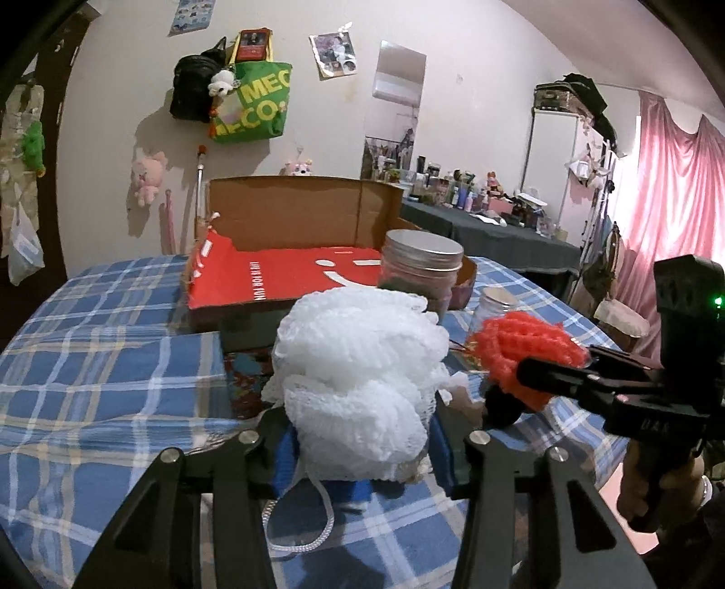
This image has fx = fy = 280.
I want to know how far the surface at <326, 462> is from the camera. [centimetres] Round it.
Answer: About 8 cm
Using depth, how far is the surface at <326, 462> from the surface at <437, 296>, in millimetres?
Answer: About 136 mm
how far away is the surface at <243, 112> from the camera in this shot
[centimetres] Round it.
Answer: About 82 cm
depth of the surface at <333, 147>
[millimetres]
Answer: About 1209 mm
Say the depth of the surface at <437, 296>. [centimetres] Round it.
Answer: About 19 cm
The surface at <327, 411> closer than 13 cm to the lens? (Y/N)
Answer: Y
